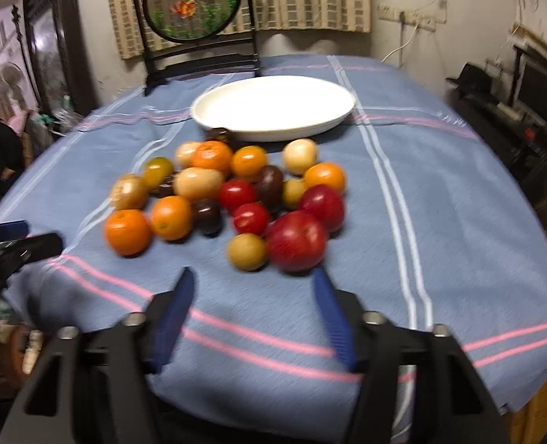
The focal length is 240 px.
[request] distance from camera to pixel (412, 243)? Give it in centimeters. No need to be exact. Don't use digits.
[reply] Eighteen centimetres.
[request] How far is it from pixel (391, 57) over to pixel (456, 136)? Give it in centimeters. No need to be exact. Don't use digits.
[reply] One hundred three centimetres.
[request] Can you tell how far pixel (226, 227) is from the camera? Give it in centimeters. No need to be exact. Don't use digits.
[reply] Twenty-one centimetres.
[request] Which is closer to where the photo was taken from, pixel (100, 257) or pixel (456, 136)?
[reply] Pixel (100, 257).
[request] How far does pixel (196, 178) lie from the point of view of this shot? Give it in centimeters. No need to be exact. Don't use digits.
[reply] Twenty centimetres.
